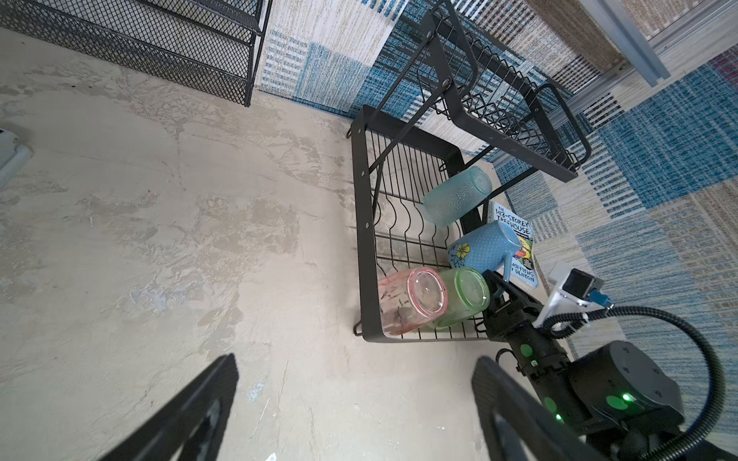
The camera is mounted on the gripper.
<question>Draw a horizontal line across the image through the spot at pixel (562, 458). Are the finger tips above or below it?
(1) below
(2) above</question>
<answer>2</answer>
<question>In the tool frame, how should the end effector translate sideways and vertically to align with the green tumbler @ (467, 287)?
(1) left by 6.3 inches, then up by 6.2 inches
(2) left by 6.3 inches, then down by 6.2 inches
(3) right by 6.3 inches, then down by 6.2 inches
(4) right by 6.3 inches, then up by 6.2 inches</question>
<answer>3</answer>
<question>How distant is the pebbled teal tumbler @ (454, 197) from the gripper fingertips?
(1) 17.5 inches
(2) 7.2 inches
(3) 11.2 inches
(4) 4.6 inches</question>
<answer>1</answer>
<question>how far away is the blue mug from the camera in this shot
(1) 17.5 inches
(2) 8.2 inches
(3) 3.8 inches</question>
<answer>1</answer>
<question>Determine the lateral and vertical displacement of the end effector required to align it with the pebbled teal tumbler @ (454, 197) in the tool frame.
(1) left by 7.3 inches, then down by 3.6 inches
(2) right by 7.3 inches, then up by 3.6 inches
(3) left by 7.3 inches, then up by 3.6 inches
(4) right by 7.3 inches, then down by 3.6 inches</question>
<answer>4</answer>
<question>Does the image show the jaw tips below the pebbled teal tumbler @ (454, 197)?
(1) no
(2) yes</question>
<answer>2</answer>
